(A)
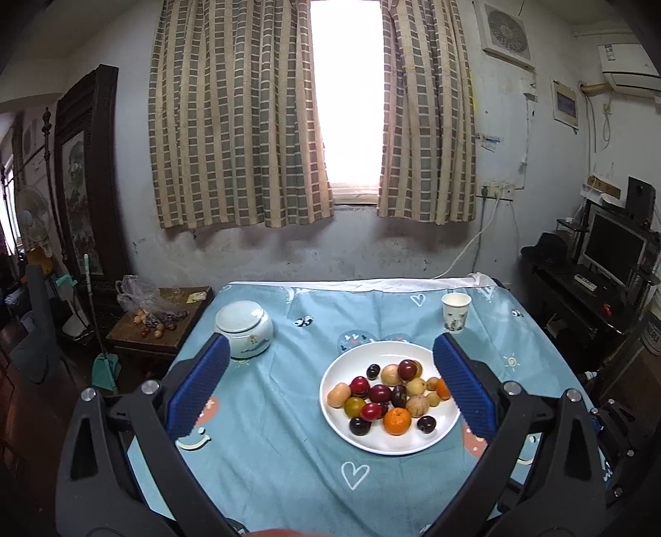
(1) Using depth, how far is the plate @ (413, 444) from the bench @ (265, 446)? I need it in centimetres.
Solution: 24 centimeters
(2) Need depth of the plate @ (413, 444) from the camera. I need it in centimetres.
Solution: 31 centimeters
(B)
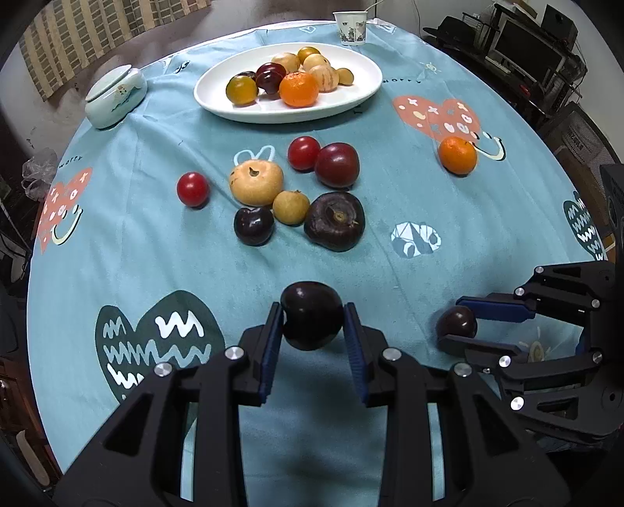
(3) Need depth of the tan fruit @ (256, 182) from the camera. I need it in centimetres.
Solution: 18 centimeters
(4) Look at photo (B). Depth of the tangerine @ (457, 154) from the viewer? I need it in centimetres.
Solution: 20 centimeters
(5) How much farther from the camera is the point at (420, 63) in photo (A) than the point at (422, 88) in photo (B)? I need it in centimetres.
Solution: 43 centimeters
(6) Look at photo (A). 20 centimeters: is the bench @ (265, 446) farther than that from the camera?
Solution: yes
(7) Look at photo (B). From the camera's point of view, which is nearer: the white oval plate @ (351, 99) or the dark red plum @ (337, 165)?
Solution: the dark red plum
